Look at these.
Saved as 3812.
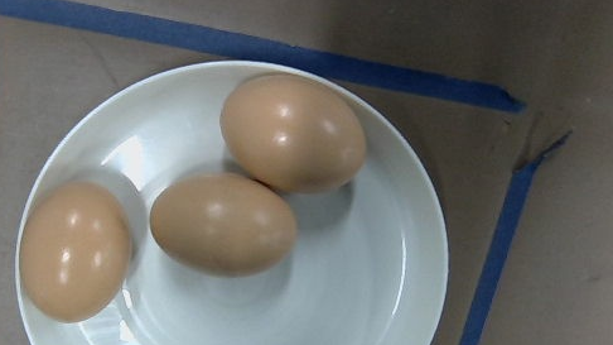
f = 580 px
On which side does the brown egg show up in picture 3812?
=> Left
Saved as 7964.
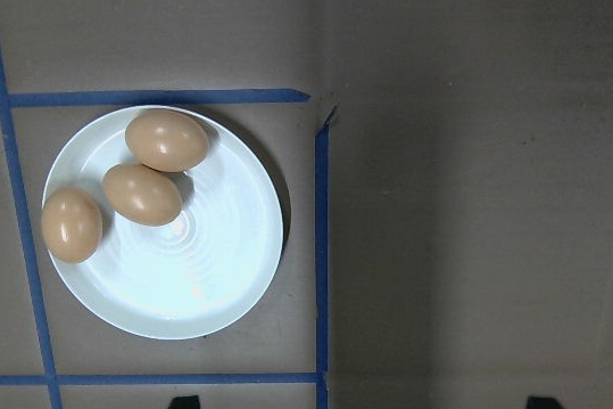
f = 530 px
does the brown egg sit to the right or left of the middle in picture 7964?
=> Left
